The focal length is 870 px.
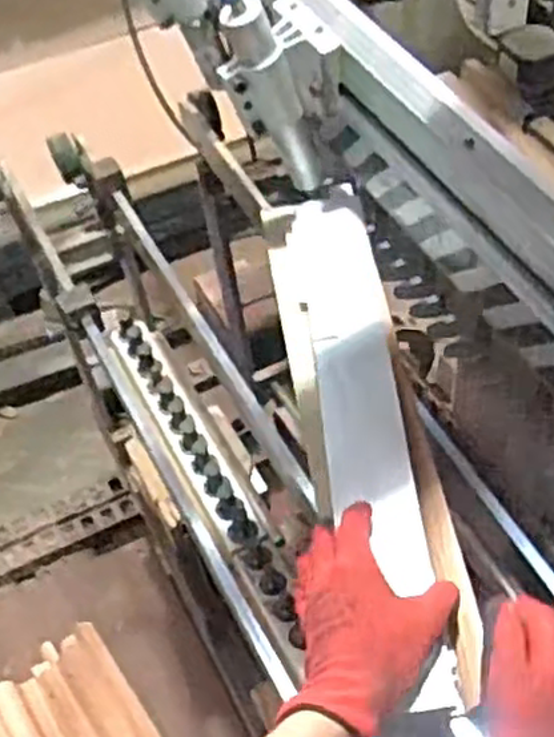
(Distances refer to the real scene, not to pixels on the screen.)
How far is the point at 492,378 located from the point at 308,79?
1.019ft

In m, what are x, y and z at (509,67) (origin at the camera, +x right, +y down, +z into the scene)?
(0.248, -0.312, 0.959)

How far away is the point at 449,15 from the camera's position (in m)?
1.013

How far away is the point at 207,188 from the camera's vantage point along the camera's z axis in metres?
1.176

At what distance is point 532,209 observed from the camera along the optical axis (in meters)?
0.614

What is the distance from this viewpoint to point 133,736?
1.149 meters

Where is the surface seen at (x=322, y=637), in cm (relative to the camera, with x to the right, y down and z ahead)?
(3.0, 17.5, 54.2)

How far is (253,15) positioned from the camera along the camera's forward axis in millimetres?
775

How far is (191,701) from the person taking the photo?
125.1 centimetres

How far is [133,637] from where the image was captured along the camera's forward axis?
4.302 feet

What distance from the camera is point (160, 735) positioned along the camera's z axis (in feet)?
3.884

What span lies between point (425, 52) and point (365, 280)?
0.322m

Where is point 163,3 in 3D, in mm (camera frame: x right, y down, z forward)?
(-111, -363, 969)

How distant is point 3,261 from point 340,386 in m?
1.512

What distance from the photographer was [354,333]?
0.776m
